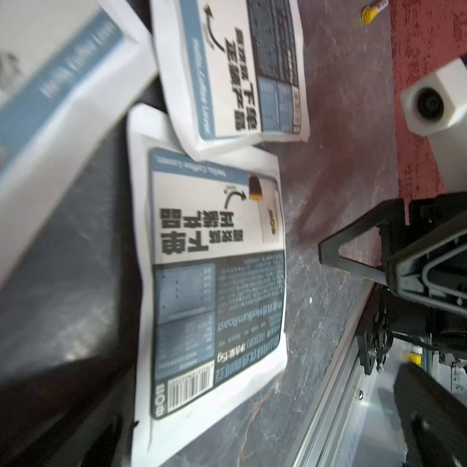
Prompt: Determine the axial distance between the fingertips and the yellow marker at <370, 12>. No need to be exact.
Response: about 35cm

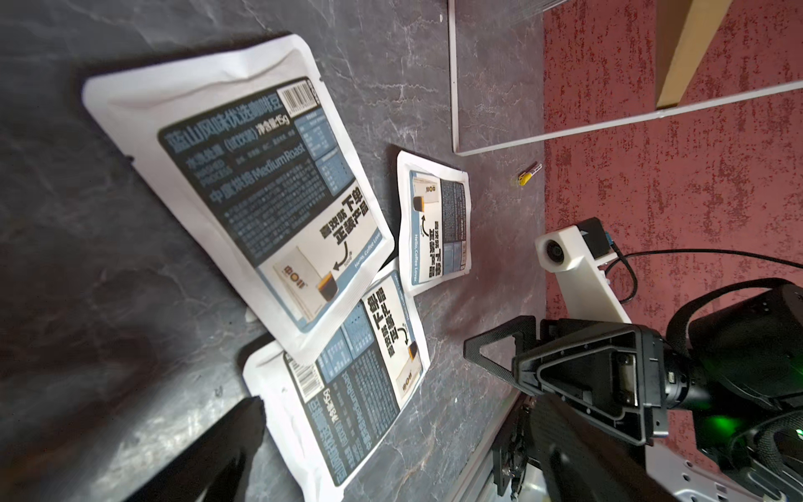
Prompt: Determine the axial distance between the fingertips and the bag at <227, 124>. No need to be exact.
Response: about 6cm

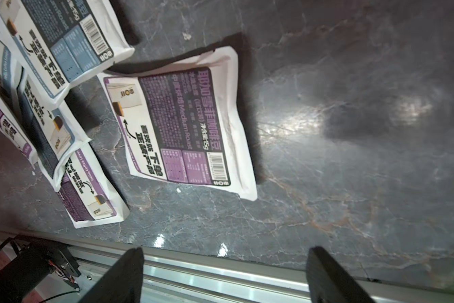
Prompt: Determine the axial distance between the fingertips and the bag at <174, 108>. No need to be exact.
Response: about 8cm

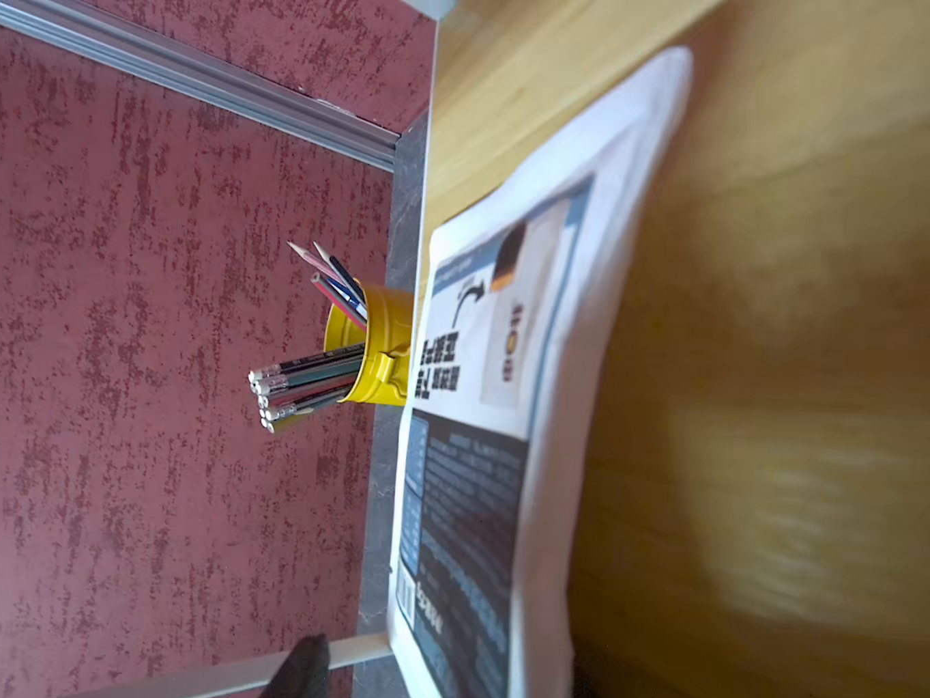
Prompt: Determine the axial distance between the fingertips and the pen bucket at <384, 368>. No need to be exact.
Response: about 24cm

